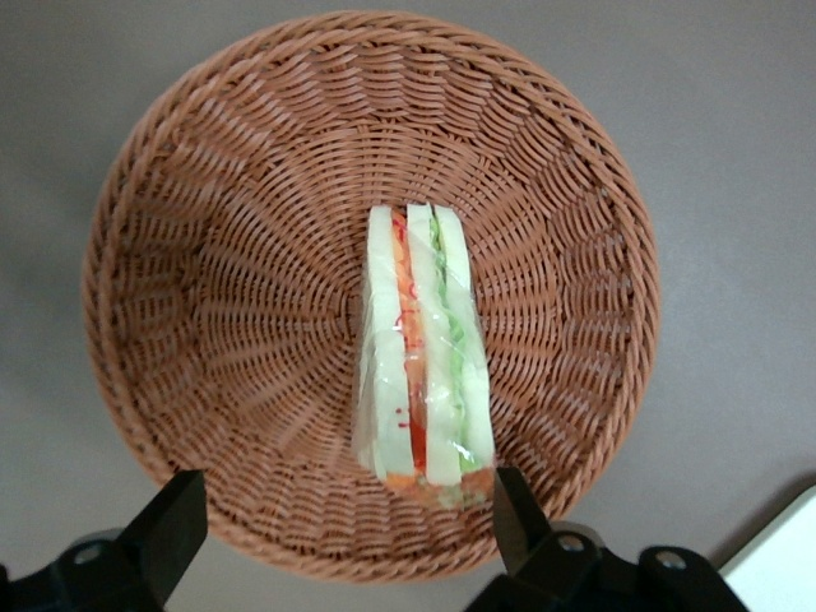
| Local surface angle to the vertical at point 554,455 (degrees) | 28 |
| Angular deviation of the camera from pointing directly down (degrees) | 10 |
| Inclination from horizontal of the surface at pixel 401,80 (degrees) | 59 |
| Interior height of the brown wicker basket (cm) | 4.3 |
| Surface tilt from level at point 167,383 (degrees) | 63 |
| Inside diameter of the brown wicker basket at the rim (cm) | 27.2 |
